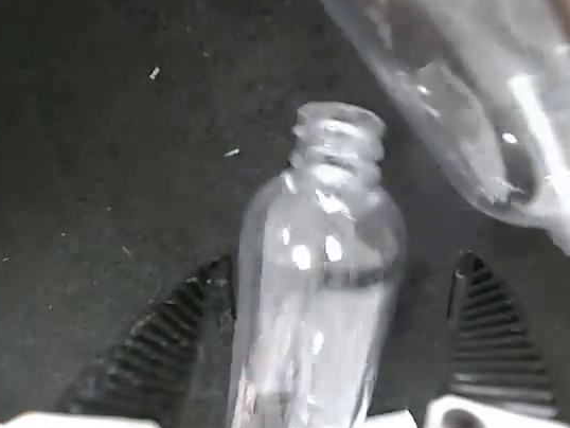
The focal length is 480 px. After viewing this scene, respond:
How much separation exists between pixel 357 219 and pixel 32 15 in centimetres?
9.9

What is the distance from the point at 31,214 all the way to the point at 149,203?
0.04 metres

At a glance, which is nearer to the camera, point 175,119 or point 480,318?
point 480,318

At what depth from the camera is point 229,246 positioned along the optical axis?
0.489 ft

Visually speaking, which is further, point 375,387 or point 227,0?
point 375,387

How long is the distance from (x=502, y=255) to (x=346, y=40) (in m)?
0.08

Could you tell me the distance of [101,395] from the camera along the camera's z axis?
0.08 meters

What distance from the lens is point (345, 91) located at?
0.13 meters

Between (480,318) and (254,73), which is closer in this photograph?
(480,318)

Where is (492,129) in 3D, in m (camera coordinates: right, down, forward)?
(0.054, -0.022, 0.126)

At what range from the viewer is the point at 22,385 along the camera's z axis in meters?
0.18

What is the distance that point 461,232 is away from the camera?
14.4 cm

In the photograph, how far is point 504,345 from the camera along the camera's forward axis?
0.313 ft

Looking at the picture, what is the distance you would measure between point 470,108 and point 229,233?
77 millimetres

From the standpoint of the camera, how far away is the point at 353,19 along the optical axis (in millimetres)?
118

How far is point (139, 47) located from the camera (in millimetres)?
124

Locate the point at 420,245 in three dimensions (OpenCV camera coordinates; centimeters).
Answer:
(4.1, 1.0, 14.7)

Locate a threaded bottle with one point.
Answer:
(317, 275)
